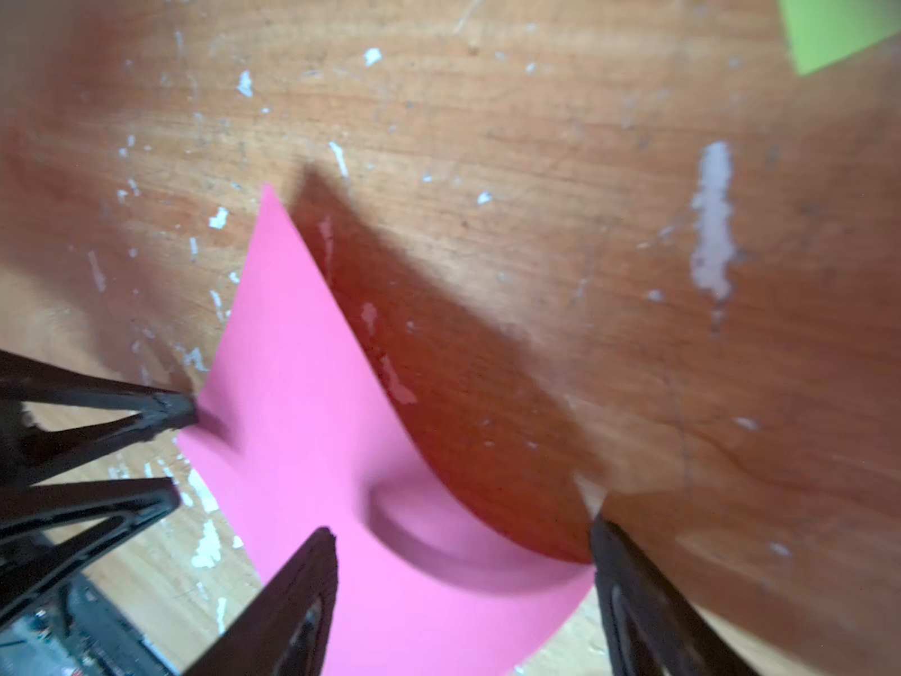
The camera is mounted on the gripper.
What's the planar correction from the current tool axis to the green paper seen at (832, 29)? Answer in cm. It's 6.1 centimeters right and 10.2 centimeters up.
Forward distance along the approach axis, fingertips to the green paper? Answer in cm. Roughly 1.5 centimeters.
